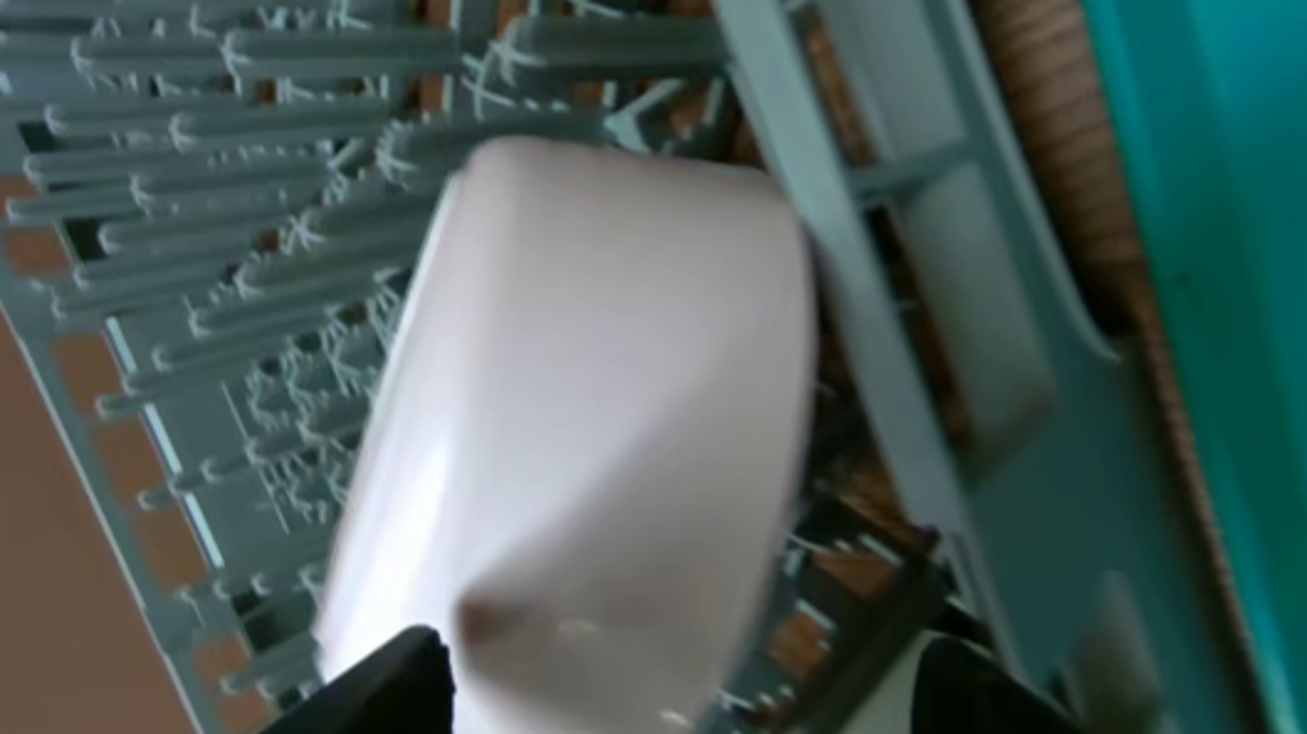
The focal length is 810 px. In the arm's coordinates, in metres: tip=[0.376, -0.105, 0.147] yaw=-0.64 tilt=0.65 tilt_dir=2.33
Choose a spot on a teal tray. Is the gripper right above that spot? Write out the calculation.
Teal tray: pixel (1283, 45)
Spot straight below the gripper: (761, 596)
Offset right in the picture ≈ 0.039 m
Offset up in the picture ≈ 0.075 m
Picture right, in the arm's axes = (cos(yaw), sin(yaw)) = (cos(-0.64), sin(-0.64)) = (0.802, -0.597)
Picture up, in the arm's axes = (-sin(yaw), cos(yaw)) = (0.597, 0.802)
Move = offset right * picture right + offset up * picture up = 0.039 * (0.802, -0.597) + 0.075 * (0.597, 0.802) = (0.076, 0.037) m
Target = tip + move = (0.376, -0.105) + (0.076, 0.037) = (0.452, -0.068) m
Length of the move = sqrt(0.076^2 + 0.037^2) = 0.085 m
Lined up (within 0.02 m)? 0.085 >= 0.02, so no
